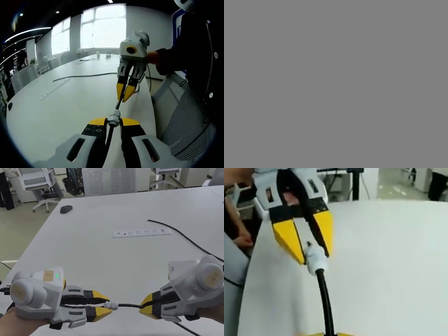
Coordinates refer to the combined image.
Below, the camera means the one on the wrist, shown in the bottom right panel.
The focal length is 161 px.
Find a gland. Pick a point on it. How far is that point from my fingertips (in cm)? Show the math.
Where the fingertips would meet: at (327, 329), depth ~ 12.5 cm
Gland: at (316, 257), depth ~ 15.2 cm
Forward = object depth - fingertip depth = 15.2 - 12.5 = 2.7 cm
Right of the fingertips ~ -1.0 cm
Down from the fingertips ~ -6.0 cm
Distance = sqrt(forward**2 + right**2 + down**2) = sqrt(2.7**2 + (-1.0)**2 + (-6.0)**2) = 6.7 cm
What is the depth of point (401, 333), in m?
0.20
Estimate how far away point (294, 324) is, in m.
0.22
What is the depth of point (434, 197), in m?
2.67
